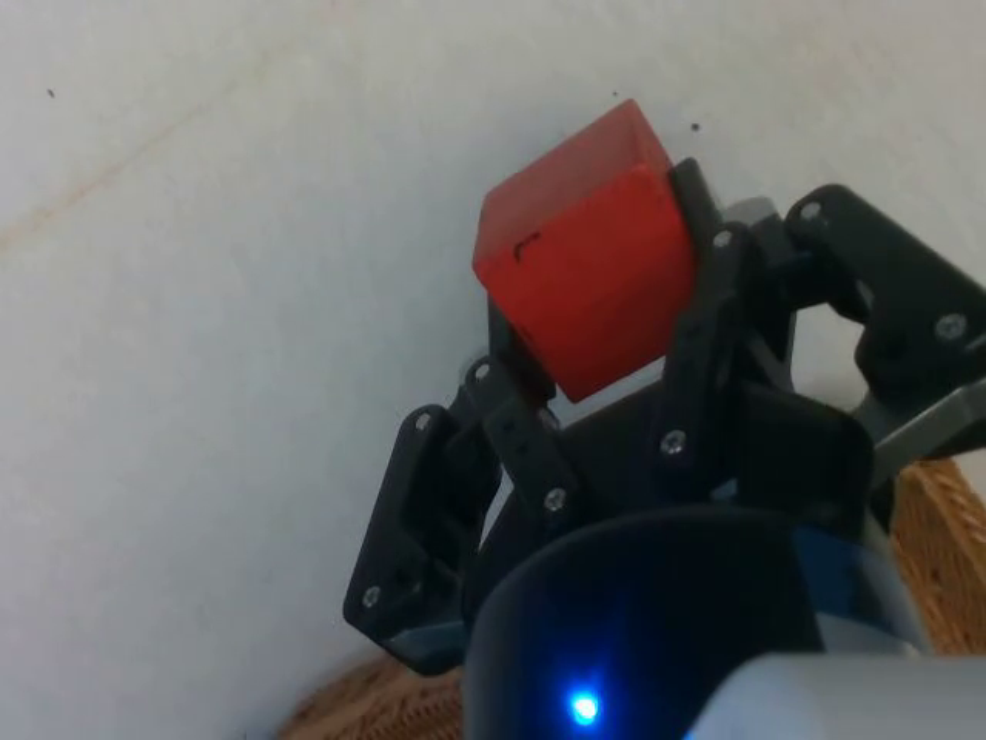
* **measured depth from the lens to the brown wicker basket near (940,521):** 36.3 cm
